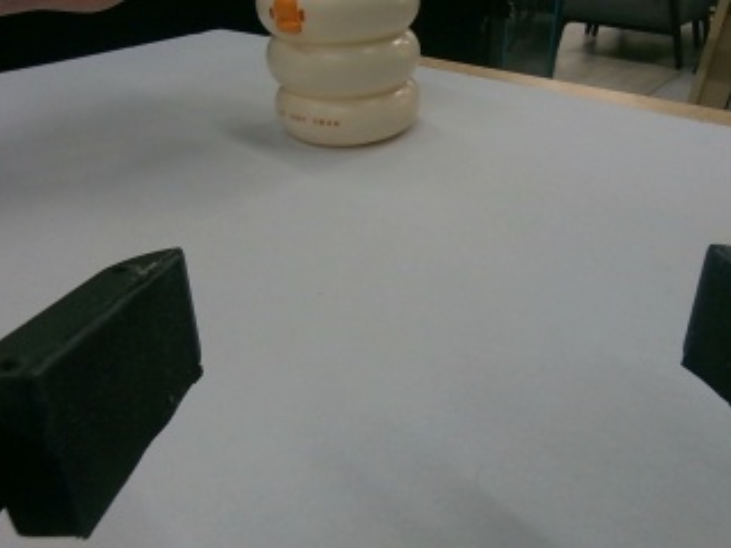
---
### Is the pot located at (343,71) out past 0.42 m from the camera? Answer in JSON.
{"estimate": false}

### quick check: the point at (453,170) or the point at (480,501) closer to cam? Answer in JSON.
{"estimate": "point at (480,501)"}

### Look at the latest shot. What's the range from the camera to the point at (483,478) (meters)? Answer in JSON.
{"estimate_m": 0.139}

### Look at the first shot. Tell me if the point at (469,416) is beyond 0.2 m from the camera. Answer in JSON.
{"estimate": false}

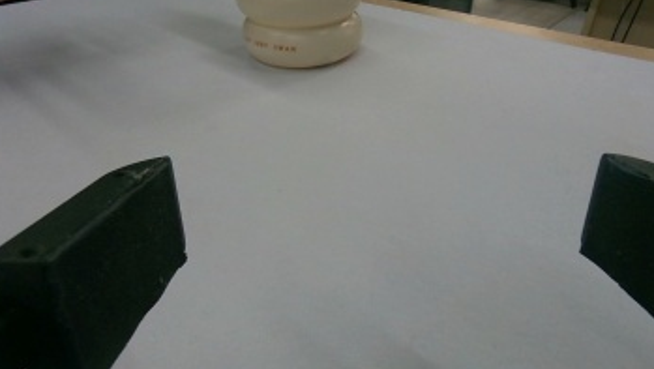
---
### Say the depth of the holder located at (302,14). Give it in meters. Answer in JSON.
{"estimate_m": 0.301}

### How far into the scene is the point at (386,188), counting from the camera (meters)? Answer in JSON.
{"estimate_m": 0.207}

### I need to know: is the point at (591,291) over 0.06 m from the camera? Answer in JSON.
{"estimate": true}

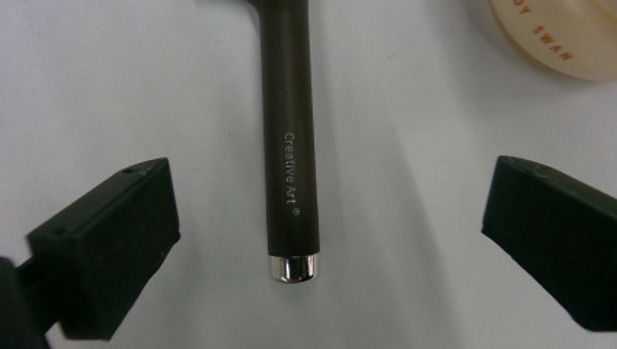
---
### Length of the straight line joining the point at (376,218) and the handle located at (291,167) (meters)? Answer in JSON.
{"estimate_m": 0.045}

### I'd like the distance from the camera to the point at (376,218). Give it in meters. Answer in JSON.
{"estimate_m": 0.131}

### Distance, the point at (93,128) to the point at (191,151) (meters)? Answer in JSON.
{"estimate_m": 0.039}

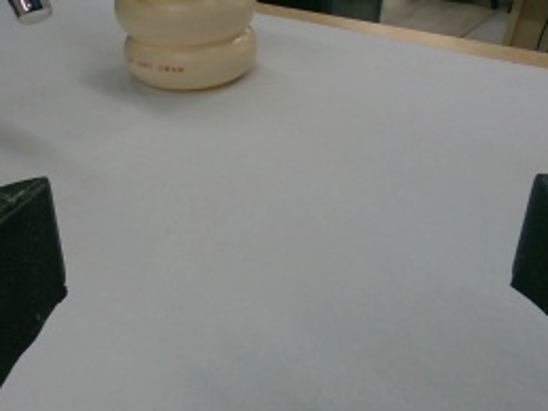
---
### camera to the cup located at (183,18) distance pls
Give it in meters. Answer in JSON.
{"estimate_m": 0.297}

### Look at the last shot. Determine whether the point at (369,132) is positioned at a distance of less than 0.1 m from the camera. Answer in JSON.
{"estimate": false}

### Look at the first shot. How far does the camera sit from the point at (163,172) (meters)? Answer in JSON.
{"estimate_m": 0.324}

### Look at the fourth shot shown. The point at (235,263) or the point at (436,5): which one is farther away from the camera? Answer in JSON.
{"estimate": "point at (436,5)"}

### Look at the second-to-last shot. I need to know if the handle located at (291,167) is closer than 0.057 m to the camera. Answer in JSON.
{"estimate": false}

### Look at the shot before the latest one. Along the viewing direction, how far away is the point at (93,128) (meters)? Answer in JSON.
{"estimate_m": 0.124}

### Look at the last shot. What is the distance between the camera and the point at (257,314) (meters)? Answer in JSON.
{"estimate_m": 0.173}

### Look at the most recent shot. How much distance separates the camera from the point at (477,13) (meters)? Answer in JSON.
{"estimate_m": 2.808}

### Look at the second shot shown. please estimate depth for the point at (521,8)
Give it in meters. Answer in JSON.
{"estimate_m": 2.736}

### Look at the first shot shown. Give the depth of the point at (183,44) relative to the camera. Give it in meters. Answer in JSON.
{"estimate_m": 0.621}

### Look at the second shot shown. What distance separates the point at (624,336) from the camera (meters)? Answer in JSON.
{"estimate_m": 0.134}

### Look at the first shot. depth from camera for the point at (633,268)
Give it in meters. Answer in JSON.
{"estimate_m": 0.208}

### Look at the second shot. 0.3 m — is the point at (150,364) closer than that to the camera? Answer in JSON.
{"estimate": true}

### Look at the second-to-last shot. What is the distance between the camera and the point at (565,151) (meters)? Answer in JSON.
{"estimate_m": 0.136}

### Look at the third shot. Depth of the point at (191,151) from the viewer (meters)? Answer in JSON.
{"estimate_m": 0.126}

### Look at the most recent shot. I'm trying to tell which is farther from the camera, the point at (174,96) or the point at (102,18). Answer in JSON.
{"estimate": "point at (102,18)"}

